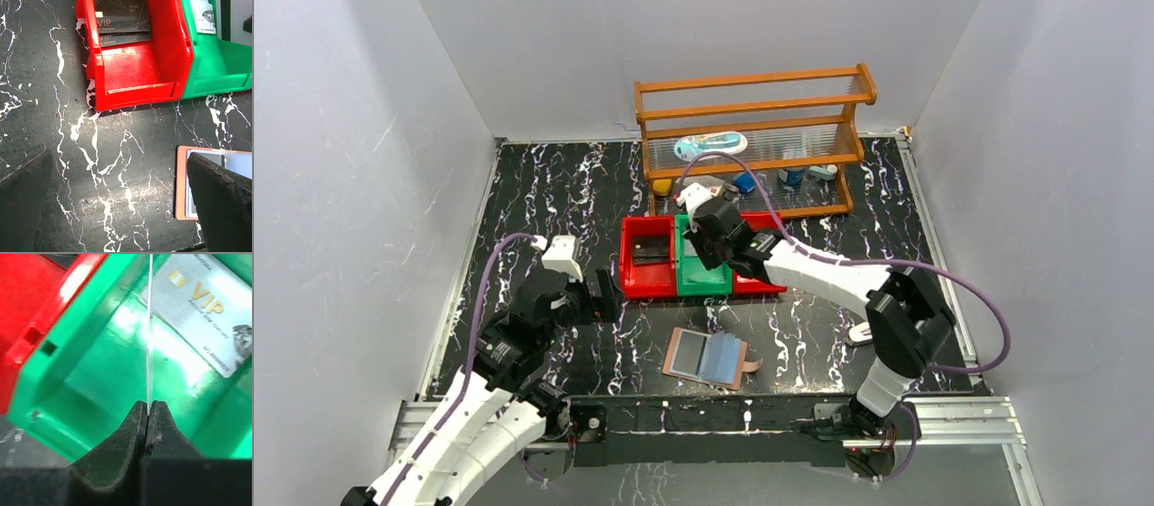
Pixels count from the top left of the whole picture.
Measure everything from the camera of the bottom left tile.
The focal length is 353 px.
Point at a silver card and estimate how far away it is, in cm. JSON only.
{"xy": [207, 318], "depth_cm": 25.0}
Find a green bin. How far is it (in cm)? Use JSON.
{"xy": [100, 380], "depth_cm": 25.0}
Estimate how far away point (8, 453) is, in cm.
24.7
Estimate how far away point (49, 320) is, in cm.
17.0
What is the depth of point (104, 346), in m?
0.249
